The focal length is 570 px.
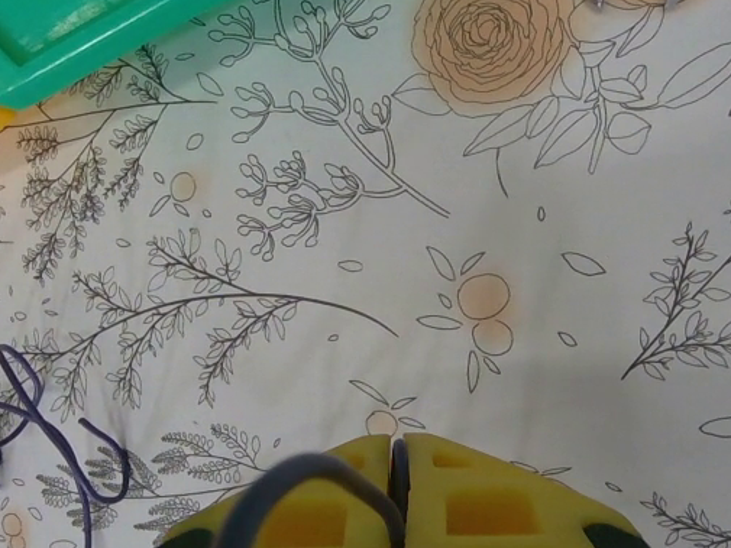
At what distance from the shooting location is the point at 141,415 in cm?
17.6

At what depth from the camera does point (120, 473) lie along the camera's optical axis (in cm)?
17.9

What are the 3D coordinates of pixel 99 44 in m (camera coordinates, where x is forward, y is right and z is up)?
(0.137, -0.065, 0.056)

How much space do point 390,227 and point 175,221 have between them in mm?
68

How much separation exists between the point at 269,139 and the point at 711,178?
110 millimetres

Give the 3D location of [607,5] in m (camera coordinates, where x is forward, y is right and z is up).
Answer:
(0.124, 0.055, 0.062)

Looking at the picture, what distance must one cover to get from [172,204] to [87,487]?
0.093 meters

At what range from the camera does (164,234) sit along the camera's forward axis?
0.172 m

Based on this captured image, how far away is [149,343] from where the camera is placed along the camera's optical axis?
17.4cm

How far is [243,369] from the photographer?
162mm

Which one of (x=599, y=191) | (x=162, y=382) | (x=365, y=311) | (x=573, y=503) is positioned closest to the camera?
(x=573, y=503)

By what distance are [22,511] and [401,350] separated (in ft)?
0.481

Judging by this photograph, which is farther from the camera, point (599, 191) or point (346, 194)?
point (346, 194)

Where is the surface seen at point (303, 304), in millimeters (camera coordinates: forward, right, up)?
(154, -17, -8)

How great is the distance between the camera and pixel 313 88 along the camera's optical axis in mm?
152

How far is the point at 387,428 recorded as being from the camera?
5.76 inches

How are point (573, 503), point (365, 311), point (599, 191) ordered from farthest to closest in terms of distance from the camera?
point (365, 311) → point (599, 191) → point (573, 503)

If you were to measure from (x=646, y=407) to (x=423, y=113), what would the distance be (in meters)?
0.086

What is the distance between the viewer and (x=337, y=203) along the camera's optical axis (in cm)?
15.0

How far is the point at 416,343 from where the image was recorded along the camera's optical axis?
14.3cm

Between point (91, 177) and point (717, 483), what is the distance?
190mm

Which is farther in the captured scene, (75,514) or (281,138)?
(75,514)
